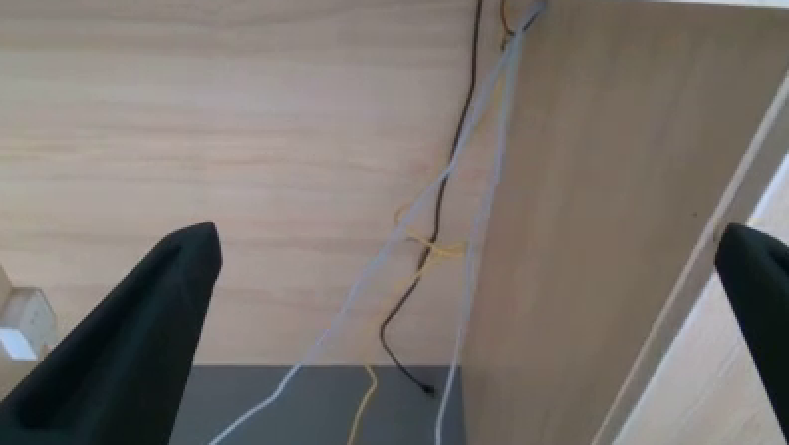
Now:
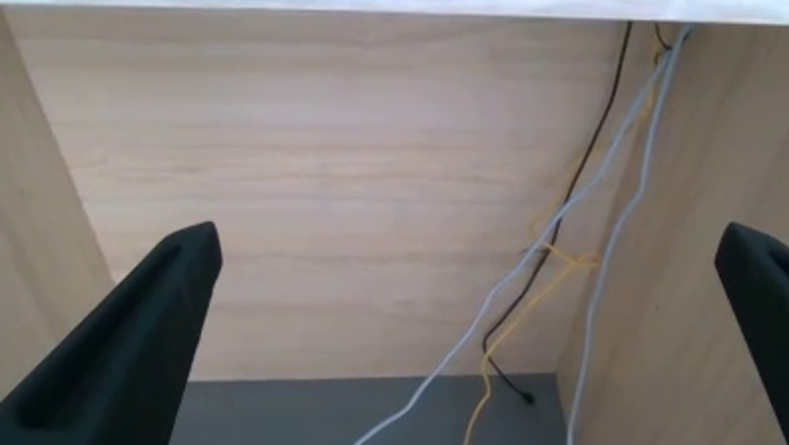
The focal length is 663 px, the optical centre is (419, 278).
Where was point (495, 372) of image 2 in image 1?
[392, 363]
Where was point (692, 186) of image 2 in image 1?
[530, 175]
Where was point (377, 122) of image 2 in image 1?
[238, 105]
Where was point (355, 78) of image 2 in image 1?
[209, 60]
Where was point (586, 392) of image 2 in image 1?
[473, 385]
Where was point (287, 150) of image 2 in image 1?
[152, 131]
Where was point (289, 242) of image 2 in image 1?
[169, 225]
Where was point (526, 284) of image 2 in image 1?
[414, 274]
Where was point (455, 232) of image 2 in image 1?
[334, 219]
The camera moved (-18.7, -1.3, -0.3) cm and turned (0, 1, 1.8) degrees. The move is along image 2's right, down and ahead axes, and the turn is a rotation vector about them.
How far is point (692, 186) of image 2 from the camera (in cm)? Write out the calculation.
Same point in image 1: (530, 175)
Lens distortion: small
With the camera's turn undone = (530, 175) rotated by (0, -1, -1.8) degrees = (515, 172)
Shift in x = 515 - 692 = -177 px
Pixels from centre = 515 - 419 = 96 px
Depth = (focal length · move right - pixels from centre · move ahead) / shift = (663 · (-18.7) - 96 · (-0.3)) / (-177) = (-12398.1 - (-28.8)) / (-177) = -12369.3 / (-177) = 69.9 cm
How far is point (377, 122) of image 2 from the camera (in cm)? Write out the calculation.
Same point in image 1: (238, 105)
Lens distortion: small
With the camera's turn undone = (238, 105) rotated by (0, -1, -1.8) degrees = (220, 110)
Shift in x = 220 - 377 = -157 px
Pixels from centre = 220 - 419 = -199 px
Depth = (focal length · move right - pixels from centre · move ahead) / shift = (663 · (-18.7) - (-199) · (-0.3)) / (-157) = (-12398.1 - 59.7) / (-157) = -12457.8 / (-157) = 79.3 cm
